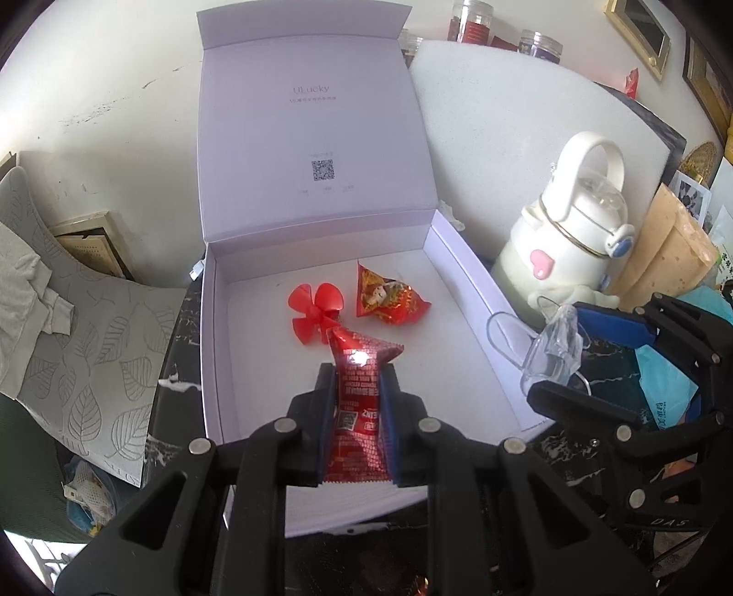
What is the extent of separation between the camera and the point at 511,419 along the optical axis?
0.195m

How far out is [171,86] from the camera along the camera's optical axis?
0.306 metres

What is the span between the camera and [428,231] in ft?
0.945

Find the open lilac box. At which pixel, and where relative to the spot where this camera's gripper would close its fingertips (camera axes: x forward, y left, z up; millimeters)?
(463, 275), offset (117, -98, 52)

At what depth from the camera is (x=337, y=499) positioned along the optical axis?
15.5 centimetres

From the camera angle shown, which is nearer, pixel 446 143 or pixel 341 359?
pixel 341 359

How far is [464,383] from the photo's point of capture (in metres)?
0.215

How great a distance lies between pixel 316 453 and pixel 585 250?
0.710 feet

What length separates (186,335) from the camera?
22.3cm

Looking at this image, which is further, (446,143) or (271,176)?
(446,143)

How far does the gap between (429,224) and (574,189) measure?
15.5cm

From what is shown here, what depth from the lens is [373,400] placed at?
0.368 feet

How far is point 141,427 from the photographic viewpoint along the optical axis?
38.3 centimetres

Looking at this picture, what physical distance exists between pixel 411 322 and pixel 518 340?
0.094 m

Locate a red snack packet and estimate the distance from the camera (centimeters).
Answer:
[360,399], 11.3 centimeters

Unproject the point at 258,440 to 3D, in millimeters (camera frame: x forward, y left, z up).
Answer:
(70, 28, -42)

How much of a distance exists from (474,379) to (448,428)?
0.162m

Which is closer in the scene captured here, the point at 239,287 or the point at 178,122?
the point at 239,287

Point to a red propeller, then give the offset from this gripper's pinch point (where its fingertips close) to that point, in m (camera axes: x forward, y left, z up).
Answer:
[316, 312], offset (0.085, 0.031, 0.021)

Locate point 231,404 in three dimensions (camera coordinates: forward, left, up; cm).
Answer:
(17.9, 9.2, -8.0)
